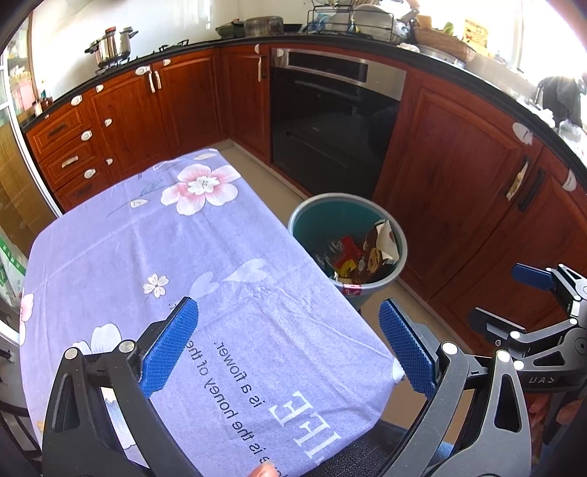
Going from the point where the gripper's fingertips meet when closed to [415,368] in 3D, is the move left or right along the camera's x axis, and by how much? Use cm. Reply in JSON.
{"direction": "right", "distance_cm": 5.0}

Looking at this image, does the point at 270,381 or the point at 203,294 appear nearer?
the point at 270,381

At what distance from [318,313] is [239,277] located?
0.359ft

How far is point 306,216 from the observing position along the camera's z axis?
474 mm

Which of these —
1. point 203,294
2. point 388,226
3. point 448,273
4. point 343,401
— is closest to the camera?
point 343,401

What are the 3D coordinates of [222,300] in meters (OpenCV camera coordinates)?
(-0.079, 0.077, 0.261)

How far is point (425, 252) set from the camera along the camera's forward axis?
1.998ft

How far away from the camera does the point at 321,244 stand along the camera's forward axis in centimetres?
56.0

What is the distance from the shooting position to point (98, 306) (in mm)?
235

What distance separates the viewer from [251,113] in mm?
1045

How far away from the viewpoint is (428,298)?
26.06 inches

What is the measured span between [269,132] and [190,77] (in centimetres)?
61.7

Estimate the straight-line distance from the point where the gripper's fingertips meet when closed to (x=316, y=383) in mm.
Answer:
142

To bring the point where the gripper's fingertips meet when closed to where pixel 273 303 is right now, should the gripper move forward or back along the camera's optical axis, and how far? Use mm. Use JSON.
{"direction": "forward", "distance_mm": 132}

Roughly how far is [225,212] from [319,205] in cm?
20.9

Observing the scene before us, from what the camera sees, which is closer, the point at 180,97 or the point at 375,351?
the point at 375,351

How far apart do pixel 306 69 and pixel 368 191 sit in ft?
1.596

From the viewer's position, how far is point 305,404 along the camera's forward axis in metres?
0.185

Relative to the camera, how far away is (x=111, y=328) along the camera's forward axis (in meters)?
0.218

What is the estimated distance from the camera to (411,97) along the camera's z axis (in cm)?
40.9

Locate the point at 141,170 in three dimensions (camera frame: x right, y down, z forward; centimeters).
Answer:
(-90.6, -42.3, 114.7)

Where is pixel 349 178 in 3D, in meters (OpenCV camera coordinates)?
(0.220, -0.209, 0.748)

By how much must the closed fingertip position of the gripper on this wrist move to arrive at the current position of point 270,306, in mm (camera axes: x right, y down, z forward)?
(-19, 47, 129)

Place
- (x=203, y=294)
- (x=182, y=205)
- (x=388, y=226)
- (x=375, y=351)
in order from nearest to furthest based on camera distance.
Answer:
(x=375, y=351) < (x=203, y=294) < (x=182, y=205) < (x=388, y=226)

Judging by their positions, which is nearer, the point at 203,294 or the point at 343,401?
the point at 343,401

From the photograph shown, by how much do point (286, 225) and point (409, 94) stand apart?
0.731m

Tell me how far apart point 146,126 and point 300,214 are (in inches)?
45.65
